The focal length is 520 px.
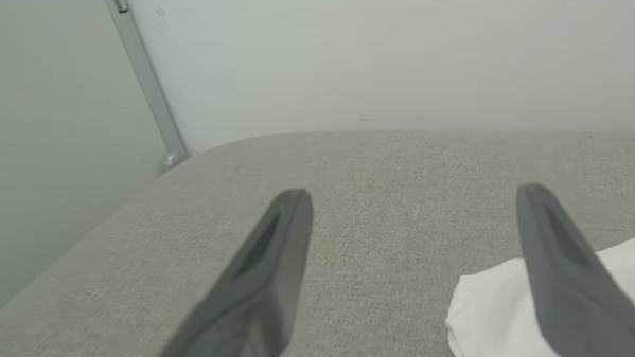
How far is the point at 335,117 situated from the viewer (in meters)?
0.657

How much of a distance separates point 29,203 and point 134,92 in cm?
18.6

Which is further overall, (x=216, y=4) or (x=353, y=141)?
(x=216, y=4)

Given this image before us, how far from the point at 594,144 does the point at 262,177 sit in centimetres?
25.3

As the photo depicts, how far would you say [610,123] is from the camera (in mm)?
512

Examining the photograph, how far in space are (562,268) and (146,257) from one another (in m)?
0.323

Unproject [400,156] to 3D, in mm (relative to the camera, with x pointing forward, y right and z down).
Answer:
(401, 63, -18)

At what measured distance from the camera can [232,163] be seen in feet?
1.525

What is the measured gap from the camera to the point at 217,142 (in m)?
0.759

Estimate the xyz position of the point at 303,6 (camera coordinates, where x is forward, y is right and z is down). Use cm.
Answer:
(59.4, -1.5, -19.3)

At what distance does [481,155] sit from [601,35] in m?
0.230

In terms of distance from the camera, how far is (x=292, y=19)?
0.610 m

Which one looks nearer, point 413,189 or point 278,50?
point 413,189

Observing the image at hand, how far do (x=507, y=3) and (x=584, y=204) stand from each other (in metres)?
0.291

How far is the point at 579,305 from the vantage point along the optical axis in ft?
0.219

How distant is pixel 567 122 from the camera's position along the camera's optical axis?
533 millimetres

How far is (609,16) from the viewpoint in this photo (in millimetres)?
462

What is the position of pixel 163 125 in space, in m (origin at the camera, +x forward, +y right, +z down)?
(0.752, -0.200, -0.072)

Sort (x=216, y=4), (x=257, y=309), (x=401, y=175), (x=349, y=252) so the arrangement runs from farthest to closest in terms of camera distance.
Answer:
(x=216, y=4)
(x=401, y=175)
(x=349, y=252)
(x=257, y=309)

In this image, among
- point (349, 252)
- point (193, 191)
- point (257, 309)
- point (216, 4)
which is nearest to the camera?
point (257, 309)

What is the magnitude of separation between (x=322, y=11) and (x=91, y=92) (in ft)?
0.916

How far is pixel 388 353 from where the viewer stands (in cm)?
23.4
